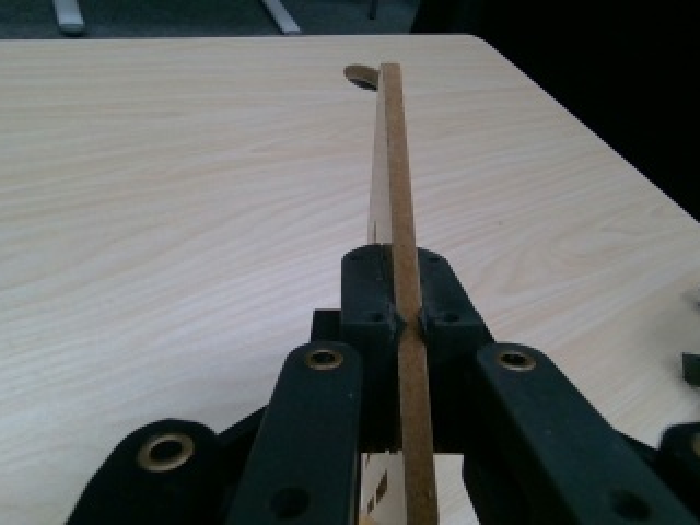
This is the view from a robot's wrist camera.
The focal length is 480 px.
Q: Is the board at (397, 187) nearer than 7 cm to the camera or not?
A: No
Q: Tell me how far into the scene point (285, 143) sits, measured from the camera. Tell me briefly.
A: It's roughly 39.5 cm from the lens.
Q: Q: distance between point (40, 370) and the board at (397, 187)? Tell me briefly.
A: 21.8 cm
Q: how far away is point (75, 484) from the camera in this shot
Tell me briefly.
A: 20.5 cm, roughly.
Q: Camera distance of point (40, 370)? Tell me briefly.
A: 23.1 cm.
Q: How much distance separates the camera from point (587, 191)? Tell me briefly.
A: 48.1 cm from the camera.
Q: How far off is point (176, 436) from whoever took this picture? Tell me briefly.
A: 6.1 cm or so.
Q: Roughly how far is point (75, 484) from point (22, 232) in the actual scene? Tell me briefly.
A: About 15.2 cm apart.
